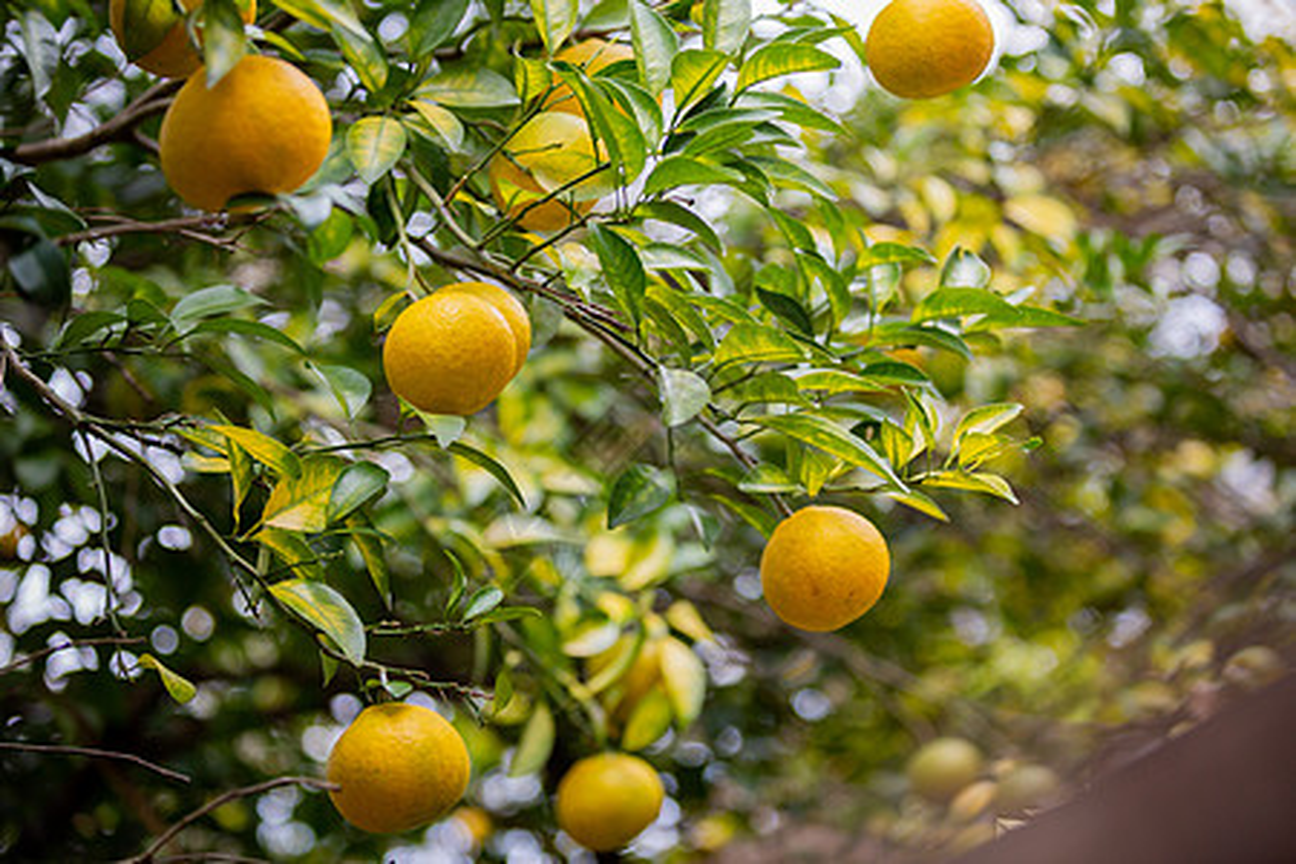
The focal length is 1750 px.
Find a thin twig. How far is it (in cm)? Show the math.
Location: (105, 537)
Edge pixels: (84, 430), (119, 635)
Apparent size = √((119 - 84)² + (635 - 430)²) = 208 px
Physical size ≈ 10.3 cm
Distance = focal length · physical size / apparent size = 1750 · 10.3 / 208 = 86.7 cm
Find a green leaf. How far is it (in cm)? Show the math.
Location: (830, 442)
Edge pixels: (753, 419), (902, 482)
Apparent size = √((902 - 753)² + (482 - 419)²) = 162 px
Physical size ≈ 7.4 cm
Distance = focal length · physical size / apparent size = 1750 · 7.4 / 162 = 79.9 cm
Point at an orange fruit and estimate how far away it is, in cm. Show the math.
Location: (246, 133)
Edge pixels: (162, 168), (324, 102)
Apparent size = √((324 - 162)² + (168 - 102)²) = 175 px
Physical size ≈ 7.2 cm
Distance = focal length · physical size / apparent size = 1750 · 7.2 / 175 = 72.0 cm
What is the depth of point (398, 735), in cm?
81.9
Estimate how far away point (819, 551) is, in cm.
84.3
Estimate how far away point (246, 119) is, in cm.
71.2
